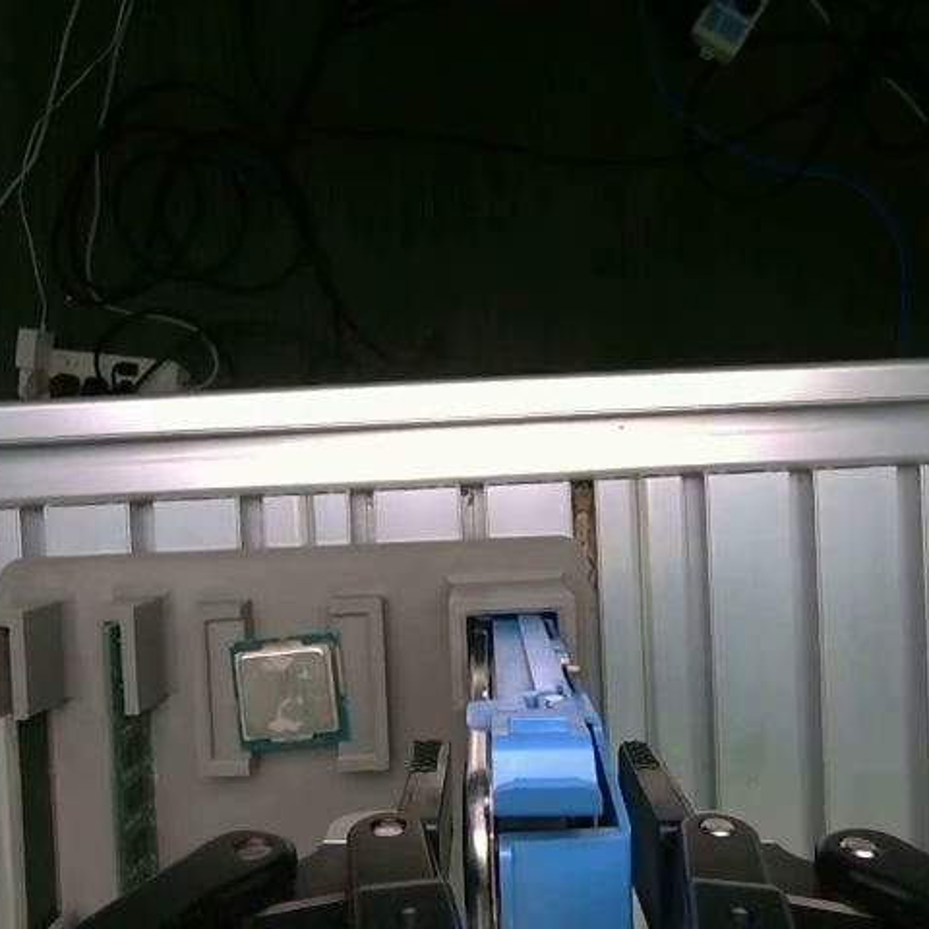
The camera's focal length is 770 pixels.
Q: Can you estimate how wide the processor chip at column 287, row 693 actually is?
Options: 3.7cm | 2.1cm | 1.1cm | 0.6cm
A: 3.7cm
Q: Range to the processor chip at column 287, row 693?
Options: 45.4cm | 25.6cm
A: 25.6cm
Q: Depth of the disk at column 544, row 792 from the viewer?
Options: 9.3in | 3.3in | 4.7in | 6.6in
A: 4.7in
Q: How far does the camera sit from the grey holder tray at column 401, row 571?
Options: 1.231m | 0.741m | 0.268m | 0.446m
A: 0.268m
